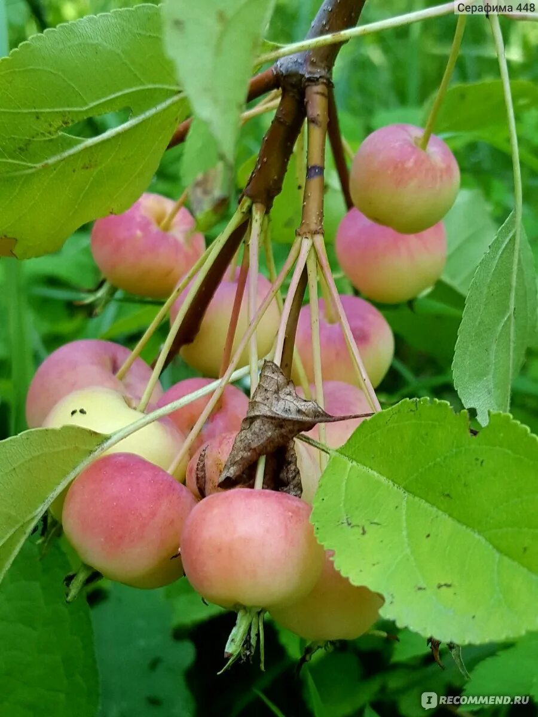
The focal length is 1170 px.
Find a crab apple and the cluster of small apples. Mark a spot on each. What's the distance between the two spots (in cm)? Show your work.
Crab apple: at (113, 419), depth: about 27.8 cm
Cluster of small apples: at (188, 498), depth: about 26.5 cm
Difference in the image plane: about 2.5 cm
Depth difference = 27.8 - 26.5 = 1.3 cm
Straight-line distance = sqrt(difference in the image plane^2 + depth difference^2) = sqrt(2.5^2 + 1.3^2) = 2.8 cm
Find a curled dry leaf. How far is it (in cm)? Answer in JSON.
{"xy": [273, 428], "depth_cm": 25.7}
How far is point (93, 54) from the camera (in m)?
0.279
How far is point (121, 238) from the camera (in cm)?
36.1
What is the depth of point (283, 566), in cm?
24.1
